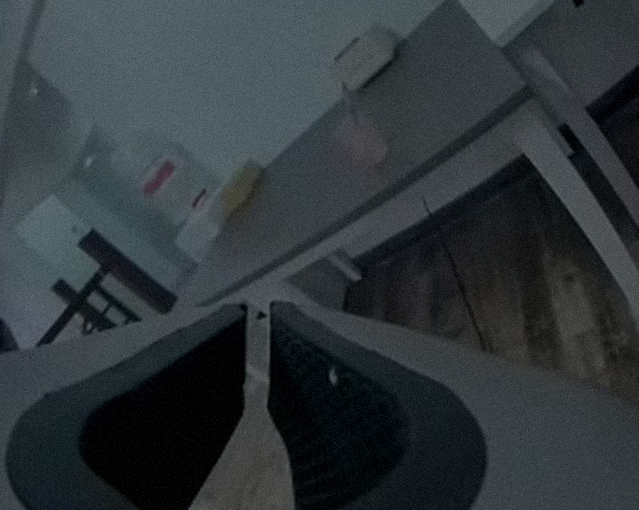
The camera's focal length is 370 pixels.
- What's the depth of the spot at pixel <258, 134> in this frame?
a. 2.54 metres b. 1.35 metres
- b.
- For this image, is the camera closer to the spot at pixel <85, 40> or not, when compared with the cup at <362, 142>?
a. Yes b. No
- b.
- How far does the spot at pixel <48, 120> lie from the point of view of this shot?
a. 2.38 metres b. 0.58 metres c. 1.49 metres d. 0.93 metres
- a.
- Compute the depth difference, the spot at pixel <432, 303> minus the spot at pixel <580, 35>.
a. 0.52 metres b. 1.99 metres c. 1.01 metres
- a.
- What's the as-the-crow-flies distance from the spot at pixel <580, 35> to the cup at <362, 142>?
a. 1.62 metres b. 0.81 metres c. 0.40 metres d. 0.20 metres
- b.
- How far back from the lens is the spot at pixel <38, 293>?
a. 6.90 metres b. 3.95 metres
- b.
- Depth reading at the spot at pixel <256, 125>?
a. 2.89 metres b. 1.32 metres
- b.
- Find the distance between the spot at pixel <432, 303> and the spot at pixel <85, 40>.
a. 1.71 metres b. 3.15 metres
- a.
